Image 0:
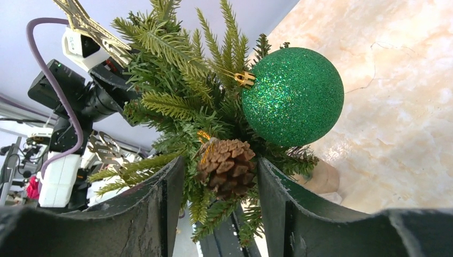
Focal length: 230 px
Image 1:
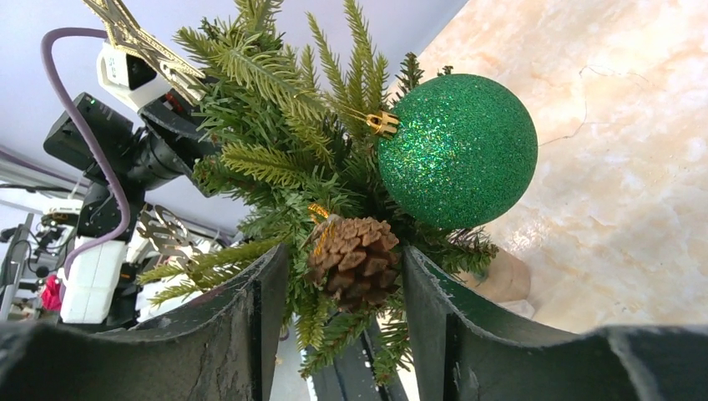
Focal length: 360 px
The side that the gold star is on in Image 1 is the left.
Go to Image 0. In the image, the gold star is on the left.
